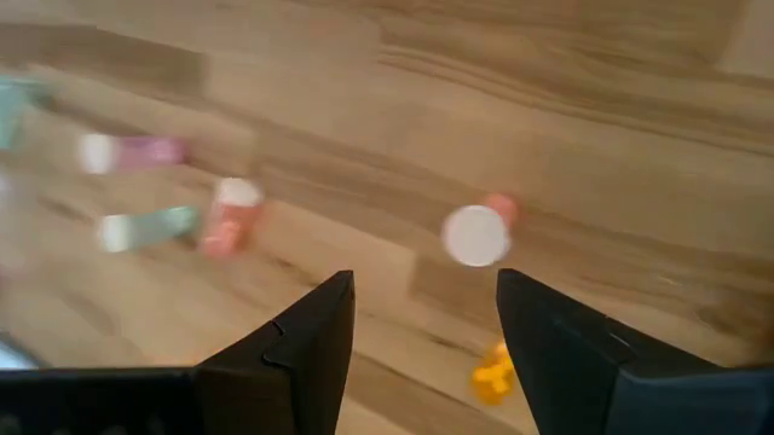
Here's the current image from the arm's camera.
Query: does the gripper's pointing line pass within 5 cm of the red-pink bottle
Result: Yes
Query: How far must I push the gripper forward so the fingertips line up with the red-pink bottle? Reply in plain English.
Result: The approach depth from the fingertips to the red-pink bottle is about 6.4 cm.
